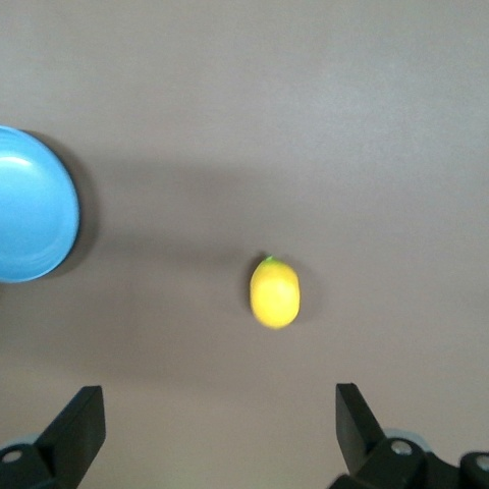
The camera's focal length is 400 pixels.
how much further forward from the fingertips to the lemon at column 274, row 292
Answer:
28.4 cm ahead.
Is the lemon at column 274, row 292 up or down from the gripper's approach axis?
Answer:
For pointing at the lemon at column 274, row 292, the required vertical shift in gripper coordinates is down.
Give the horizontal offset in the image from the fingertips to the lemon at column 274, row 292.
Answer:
4.5 cm to the right to line up with the lemon at column 274, row 292.
